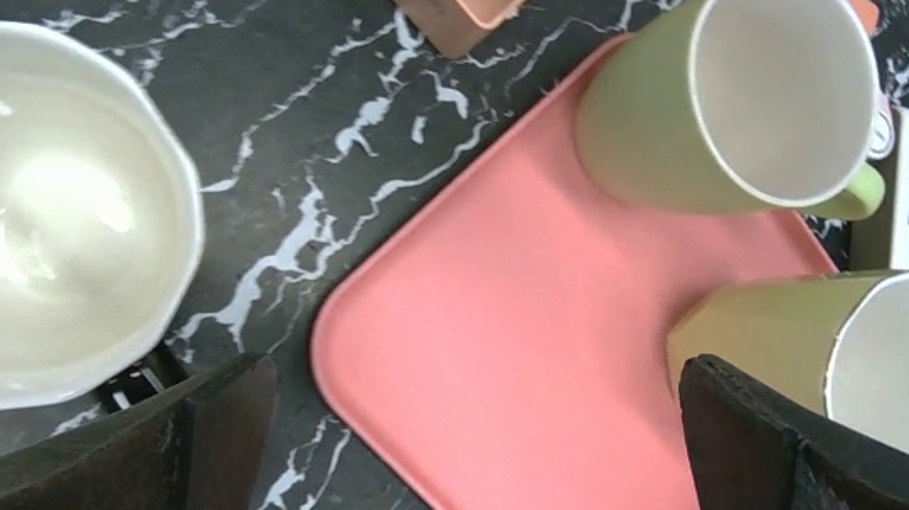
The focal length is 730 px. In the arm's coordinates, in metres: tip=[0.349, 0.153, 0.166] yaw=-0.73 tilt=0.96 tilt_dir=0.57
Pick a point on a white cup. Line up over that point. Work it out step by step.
White cup: pixel (2, 194)
Spot straight below the gripper: (352, 340)
Gap right in the image ≈ -0.109 m
Gap up in the image ≈ 0.046 m
Image right, in the arm's axes = (cos(yaw), sin(yaw)) = (cos(-0.73), sin(-0.73)) = (0.745, -0.667)
Image up, in the arm's axes = (-sin(yaw), cos(yaw)) = (0.667, 0.745)
Move = gap right × image right + gap up × image up = -0.109 × (0.745, -0.667) + 0.046 × (0.667, 0.745) = (-0.051, 0.107) m
New position = tip + move = (0.349, 0.153) + (-0.051, 0.107) = (0.298, 0.260) m
Distance to move = √((-0.051)² + 0.107²) = 0.119 m
Lined up already (within 0.02 m)? 0.119 ≥ 0.02, so no
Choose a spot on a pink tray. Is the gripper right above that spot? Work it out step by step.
Pink tray: pixel (487, 337)
Spot straight below the gripper: (352, 340)
Gap right in the image ≈ 0.057 m
Gap up in the image ≈ 0.000 m
Image right, in the arm's axes = (cos(yaw), sin(yaw)) = (cos(-0.73), sin(-0.73)) = (0.745, -0.667)
Image up, in the arm's axes = (-sin(yaw), cos(yaw)) = (0.667, 0.745)
Move = gap right × image right + gap up × image up = 0.057 × (0.745, -0.667) + 0.000 × (0.667, 0.745) = (0.042, -0.038) m
New position = tip + move = (0.349, 0.153) + (0.042, -0.038) = (0.391, 0.115) m
Distance to move = √(0.042² + (-0.038)²) = 0.057 m
Lined up (within 0.02 m)? 0.057 ≥ 0.02, so no
